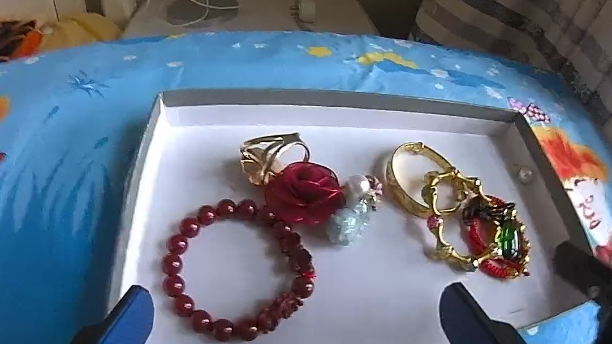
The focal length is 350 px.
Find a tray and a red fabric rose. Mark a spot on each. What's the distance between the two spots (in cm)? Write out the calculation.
Tray: pixel (371, 308), depth: about 17.6 cm
Red fabric rose: pixel (305, 193), depth: about 18.8 cm
Gap in the image plane: about 7.1 cm
Depth gap = 18.8 - 17.6 = 1.2 cm
Distance = sqrt(gap in the image plane^2 + depth gap^2) = sqrt(7.1^2 + 1.2^2) = 7.2 cm
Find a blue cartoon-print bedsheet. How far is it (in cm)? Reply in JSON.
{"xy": [4, 200], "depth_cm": 18.3}
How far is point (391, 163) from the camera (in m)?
0.22
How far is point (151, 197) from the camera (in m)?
0.20
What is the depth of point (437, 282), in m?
0.19
